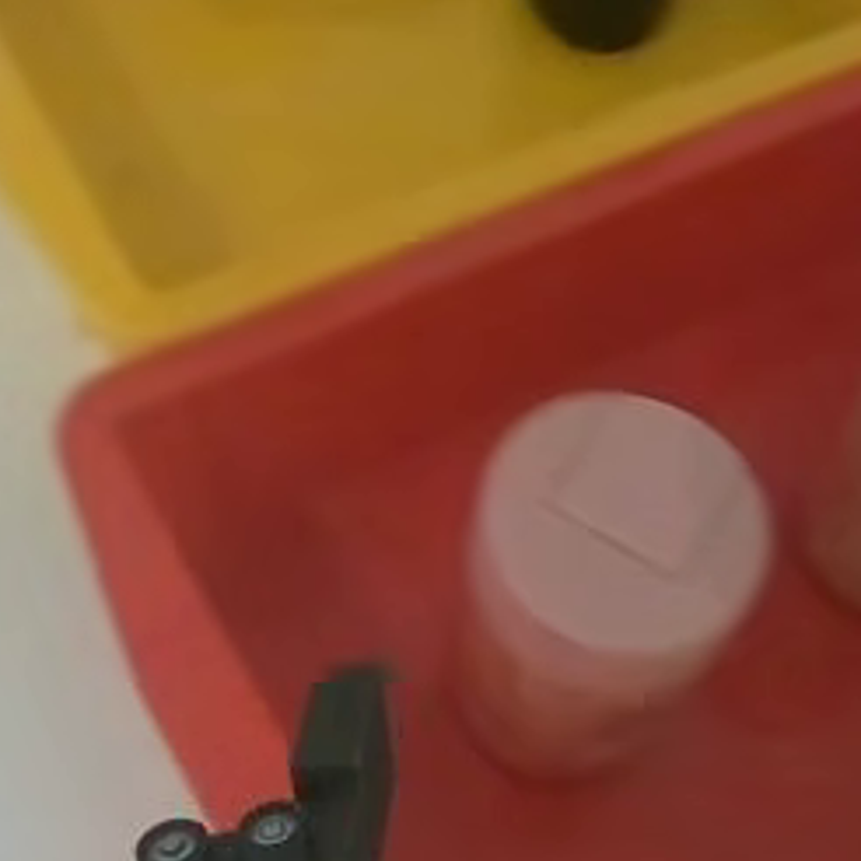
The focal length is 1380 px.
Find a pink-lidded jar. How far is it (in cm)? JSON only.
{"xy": [617, 544], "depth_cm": 23.0}
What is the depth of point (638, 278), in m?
0.314
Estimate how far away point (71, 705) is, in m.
0.283
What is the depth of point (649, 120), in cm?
29.7
